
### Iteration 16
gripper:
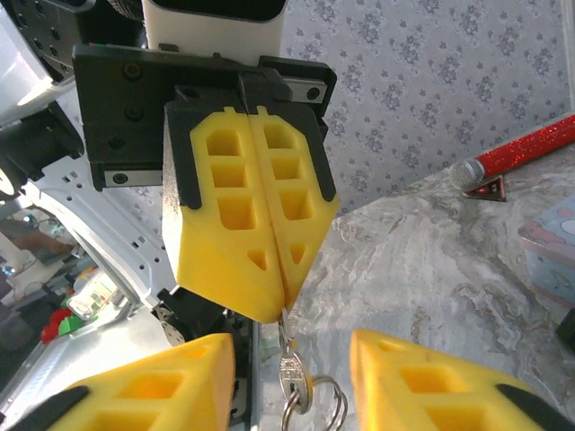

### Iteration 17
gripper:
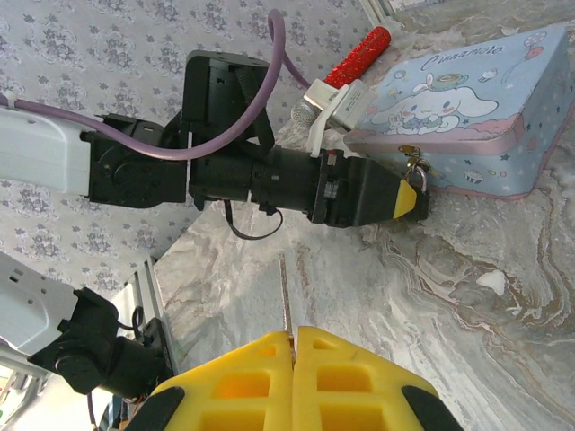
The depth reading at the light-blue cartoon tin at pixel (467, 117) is 28.5cm.
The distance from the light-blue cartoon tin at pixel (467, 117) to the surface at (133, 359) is 44.3cm.
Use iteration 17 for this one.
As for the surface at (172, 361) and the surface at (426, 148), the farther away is the surface at (172, 361).
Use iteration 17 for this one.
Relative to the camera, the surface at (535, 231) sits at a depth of 27.0cm.
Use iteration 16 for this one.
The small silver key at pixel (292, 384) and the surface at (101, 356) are 70.0cm apart.
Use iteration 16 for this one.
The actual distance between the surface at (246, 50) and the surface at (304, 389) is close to 12.0cm.
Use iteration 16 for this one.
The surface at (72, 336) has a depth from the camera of 78.4cm.
